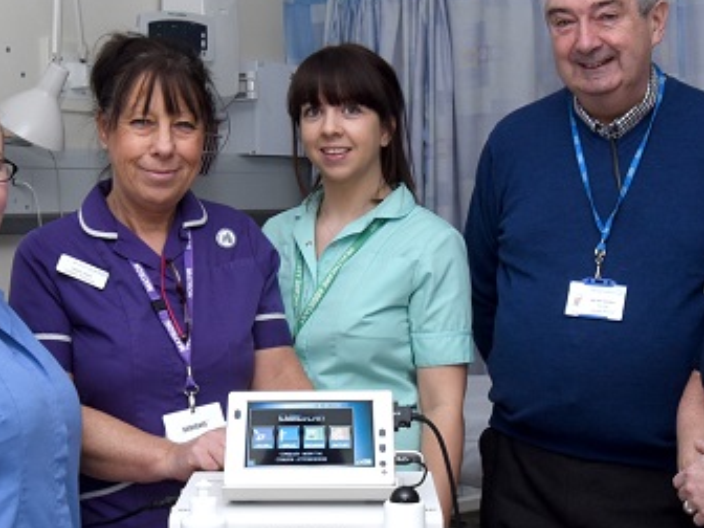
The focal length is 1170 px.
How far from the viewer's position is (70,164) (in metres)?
2.76

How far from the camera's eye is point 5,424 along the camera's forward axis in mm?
1299

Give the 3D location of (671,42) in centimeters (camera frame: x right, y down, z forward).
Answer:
(91, -63, 336)

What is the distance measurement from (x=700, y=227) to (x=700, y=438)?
1.13 ft

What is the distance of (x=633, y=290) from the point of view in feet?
5.88

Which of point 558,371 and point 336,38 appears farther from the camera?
point 336,38

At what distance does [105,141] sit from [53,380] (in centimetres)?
43

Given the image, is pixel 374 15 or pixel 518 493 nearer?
pixel 518 493

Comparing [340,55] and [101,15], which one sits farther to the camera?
[101,15]

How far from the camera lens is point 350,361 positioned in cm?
185

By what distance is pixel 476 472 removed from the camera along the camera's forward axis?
299 cm

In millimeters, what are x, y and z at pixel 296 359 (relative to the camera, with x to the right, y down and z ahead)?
(-85, 145, 1781)

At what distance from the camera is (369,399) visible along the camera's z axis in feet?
4.32

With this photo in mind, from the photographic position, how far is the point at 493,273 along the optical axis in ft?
7.01

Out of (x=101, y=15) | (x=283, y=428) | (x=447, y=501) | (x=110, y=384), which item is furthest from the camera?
(x=101, y=15)

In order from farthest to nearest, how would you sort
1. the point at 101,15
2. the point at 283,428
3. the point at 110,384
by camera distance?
the point at 101,15, the point at 110,384, the point at 283,428

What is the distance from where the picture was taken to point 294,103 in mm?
1940

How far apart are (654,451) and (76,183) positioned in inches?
62.2

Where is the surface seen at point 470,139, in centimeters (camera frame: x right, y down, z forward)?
(37, -39, 370)

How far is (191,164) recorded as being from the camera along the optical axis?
1.70m

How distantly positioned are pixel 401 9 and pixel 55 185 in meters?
1.48

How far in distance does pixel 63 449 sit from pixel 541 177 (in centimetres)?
92

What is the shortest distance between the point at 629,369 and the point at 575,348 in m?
0.09
